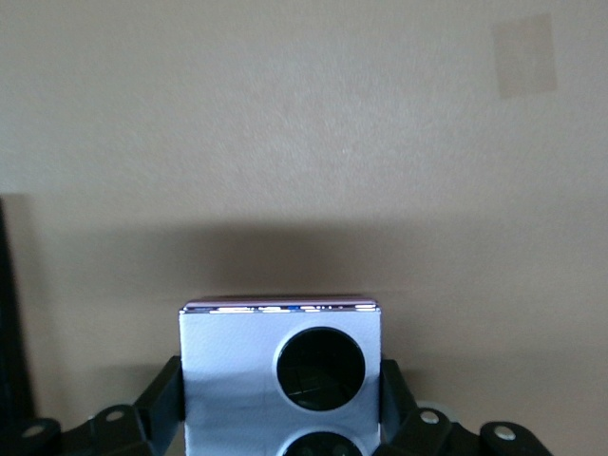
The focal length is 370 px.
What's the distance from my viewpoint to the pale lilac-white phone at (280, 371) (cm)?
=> ~13.5 cm
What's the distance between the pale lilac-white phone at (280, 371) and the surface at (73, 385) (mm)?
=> ~90 mm
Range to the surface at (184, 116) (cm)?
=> ~14.2 cm
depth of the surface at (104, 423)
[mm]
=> ~105 mm
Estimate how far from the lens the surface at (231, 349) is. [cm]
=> ~13.5 cm
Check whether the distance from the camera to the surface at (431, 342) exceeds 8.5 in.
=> nope
